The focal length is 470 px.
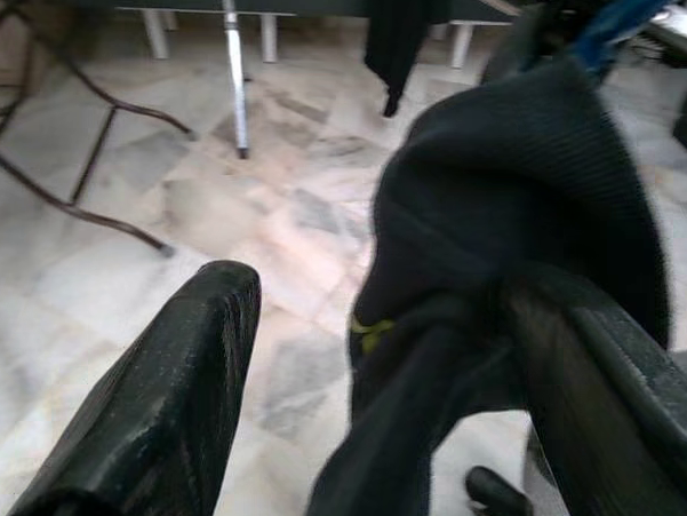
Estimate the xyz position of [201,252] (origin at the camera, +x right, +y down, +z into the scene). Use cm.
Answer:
(-33.2, -1.4, 109.0)

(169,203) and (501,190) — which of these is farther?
(169,203)

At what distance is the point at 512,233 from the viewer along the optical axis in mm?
98

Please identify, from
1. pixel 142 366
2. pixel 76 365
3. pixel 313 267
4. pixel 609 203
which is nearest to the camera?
pixel 142 366

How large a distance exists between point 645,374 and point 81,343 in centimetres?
103.3

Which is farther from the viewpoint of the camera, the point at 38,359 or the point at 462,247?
the point at 38,359

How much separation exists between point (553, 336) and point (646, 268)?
1.13 inches

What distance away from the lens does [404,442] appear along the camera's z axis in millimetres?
91

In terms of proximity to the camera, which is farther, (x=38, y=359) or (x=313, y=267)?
(x=313, y=267)

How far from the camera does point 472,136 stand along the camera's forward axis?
0.10 metres

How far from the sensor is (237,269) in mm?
91

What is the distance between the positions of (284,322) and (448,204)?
920mm

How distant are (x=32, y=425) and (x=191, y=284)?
945 millimetres

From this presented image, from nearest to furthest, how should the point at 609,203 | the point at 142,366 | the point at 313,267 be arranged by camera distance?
the point at 142,366, the point at 609,203, the point at 313,267

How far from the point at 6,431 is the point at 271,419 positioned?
0.46 meters

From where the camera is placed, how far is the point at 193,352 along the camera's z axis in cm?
6.3

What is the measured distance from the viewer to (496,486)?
795 mm

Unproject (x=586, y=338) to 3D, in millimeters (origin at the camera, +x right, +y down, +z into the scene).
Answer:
(35, 12, 66)

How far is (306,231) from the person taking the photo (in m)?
1.17

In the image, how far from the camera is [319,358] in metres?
0.96

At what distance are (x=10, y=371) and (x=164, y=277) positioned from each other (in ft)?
1.06

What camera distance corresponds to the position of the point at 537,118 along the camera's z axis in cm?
8.7

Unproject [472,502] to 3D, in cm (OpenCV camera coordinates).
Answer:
(22.7, 43.0, 80.8)
